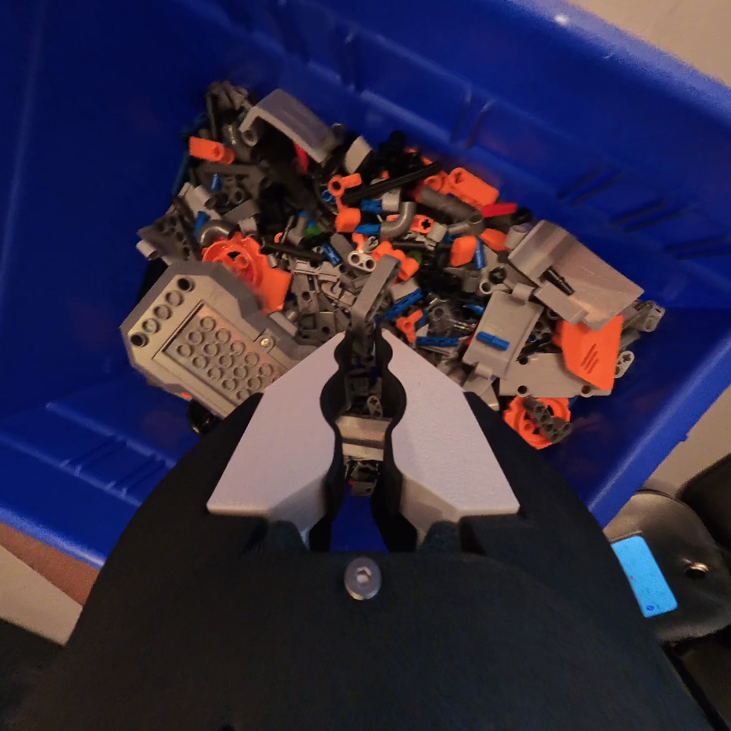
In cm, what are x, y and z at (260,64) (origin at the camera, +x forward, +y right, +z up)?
(12.9, -4.4, 12.6)

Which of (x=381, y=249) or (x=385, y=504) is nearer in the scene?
(x=381, y=249)

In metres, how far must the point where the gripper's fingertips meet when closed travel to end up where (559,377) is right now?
0.105

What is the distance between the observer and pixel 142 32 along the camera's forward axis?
4.84 inches

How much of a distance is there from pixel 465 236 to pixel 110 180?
163mm

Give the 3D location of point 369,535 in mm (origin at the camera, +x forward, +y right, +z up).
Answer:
(179, 3, -99)

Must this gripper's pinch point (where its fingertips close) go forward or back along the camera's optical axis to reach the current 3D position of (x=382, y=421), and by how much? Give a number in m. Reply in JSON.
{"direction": "forward", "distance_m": 0.024}

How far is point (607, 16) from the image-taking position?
14.5 cm

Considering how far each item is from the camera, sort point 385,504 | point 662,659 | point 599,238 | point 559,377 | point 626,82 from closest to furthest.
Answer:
point 662,659, point 626,82, point 599,238, point 559,377, point 385,504

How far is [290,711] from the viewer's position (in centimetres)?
3.7

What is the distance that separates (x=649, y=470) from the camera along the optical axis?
141 mm

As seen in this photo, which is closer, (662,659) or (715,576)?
(662,659)

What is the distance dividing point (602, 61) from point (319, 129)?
0.111 metres

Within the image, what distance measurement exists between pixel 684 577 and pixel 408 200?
0.273 m

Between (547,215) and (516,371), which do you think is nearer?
(547,215)

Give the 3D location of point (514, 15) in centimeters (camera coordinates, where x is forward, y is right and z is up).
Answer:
(6.9, 3.4, 7.9)

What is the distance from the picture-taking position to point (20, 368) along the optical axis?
0.465 feet

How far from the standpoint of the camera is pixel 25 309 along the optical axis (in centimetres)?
13.2

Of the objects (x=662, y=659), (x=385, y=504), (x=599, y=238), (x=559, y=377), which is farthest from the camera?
(x=385, y=504)

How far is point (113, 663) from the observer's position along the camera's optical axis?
0.041 m

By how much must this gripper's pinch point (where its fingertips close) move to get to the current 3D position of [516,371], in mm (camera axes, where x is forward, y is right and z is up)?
(14, 81, -18)

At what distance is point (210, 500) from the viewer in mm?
65

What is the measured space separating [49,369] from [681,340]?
306 millimetres

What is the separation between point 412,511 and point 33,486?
0.527 ft

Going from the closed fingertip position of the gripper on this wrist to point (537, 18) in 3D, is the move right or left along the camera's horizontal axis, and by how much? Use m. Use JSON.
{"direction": "right", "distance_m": 0.038}

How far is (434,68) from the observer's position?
0.092 meters

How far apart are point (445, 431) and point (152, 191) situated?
0.184 metres
